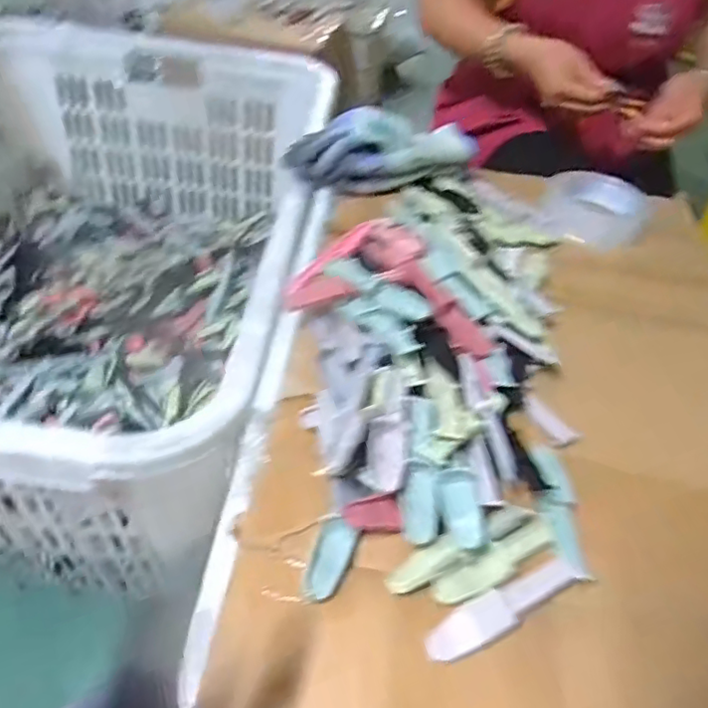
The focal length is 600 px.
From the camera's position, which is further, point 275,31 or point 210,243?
point 275,31

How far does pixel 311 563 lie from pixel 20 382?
0.658 meters

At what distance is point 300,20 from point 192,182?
2.155ft

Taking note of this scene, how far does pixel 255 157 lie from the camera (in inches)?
44.18

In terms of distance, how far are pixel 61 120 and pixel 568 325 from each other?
99.6 centimetres

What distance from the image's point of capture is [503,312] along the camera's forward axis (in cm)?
50.7

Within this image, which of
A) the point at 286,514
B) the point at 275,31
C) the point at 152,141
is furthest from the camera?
the point at 275,31

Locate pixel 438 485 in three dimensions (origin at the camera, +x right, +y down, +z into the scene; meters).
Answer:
(0.054, 0.084, 0.383)

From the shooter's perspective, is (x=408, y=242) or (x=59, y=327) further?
(x=59, y=327)

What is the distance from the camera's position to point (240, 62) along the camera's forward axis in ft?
3.311

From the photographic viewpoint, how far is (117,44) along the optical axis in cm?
100.2

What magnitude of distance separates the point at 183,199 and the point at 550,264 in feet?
2.660

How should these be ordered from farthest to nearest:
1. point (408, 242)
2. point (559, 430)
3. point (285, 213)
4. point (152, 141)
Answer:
1. point (152, 141)
2. point (285, 213)
3. point (408, 242)
4. point (559, 430)

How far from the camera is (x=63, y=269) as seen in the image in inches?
38.66

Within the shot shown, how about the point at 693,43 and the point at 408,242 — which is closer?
the point at 408,242

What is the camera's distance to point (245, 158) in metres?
1.128

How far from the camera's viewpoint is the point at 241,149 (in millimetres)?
1117

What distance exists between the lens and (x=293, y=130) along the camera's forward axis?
1.058 metres

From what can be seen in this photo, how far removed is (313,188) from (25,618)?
2.033 feet

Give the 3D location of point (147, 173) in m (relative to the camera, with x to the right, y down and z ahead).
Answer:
(-0.400, -0.350, 1.159)

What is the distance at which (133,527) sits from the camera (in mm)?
578

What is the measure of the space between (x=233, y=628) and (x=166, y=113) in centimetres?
99.6

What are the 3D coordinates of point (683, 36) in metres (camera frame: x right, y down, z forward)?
(0.534, -0.514, 0.968)
